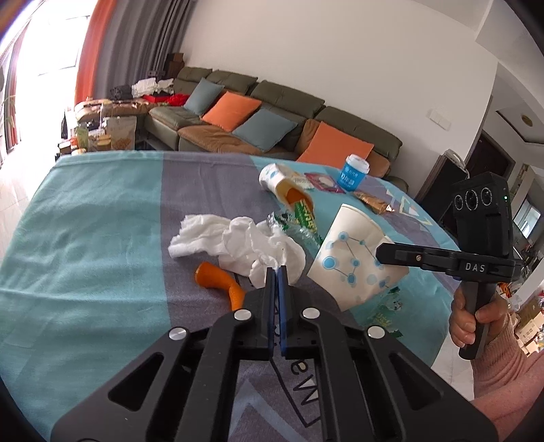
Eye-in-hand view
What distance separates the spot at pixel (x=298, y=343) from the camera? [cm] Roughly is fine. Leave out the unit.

7

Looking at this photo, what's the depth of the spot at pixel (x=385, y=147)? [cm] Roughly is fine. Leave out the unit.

130

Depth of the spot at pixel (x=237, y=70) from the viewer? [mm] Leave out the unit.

1935

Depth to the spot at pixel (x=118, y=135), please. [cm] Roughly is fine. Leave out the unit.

71

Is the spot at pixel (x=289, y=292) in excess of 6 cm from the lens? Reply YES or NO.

YES

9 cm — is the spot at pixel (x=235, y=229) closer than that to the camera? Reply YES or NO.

NO

